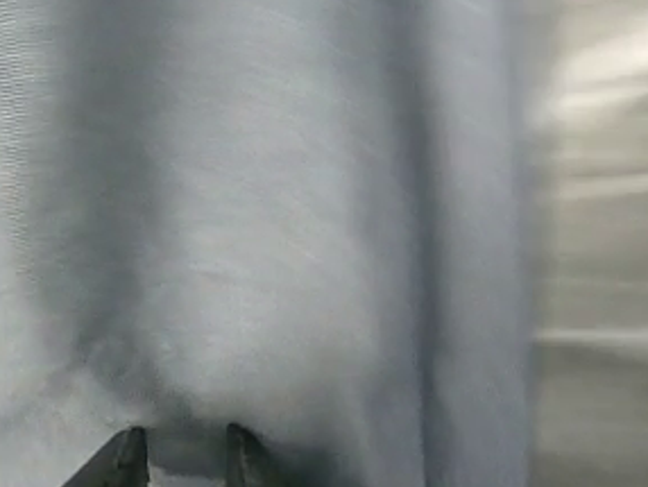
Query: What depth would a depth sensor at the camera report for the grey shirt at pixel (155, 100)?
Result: 13.3 centimeters
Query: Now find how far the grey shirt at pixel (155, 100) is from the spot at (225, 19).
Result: 1.9 centimeters
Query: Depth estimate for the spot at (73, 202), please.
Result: 14.7 centimeters
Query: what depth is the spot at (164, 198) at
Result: 13.9 centimeters
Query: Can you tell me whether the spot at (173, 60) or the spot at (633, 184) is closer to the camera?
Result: the spot at (633, 184)
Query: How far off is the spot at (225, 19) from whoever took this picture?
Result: 12.2 centimeters
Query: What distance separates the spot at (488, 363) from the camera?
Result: 12.2 centimeters
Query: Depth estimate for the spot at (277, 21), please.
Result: 11.8 centimeters
